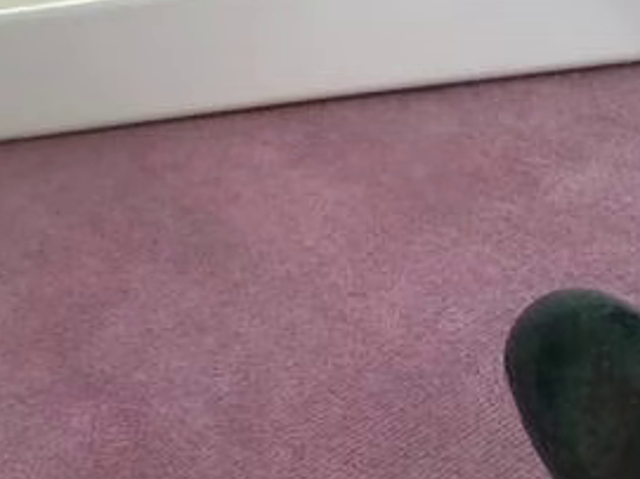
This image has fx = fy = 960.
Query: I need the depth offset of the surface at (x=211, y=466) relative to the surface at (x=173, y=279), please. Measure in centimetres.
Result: -4.0 cm
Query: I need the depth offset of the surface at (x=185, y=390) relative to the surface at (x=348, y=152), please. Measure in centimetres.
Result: -6.0 cm
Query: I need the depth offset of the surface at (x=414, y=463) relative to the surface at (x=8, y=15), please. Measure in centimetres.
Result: -4.9 cm
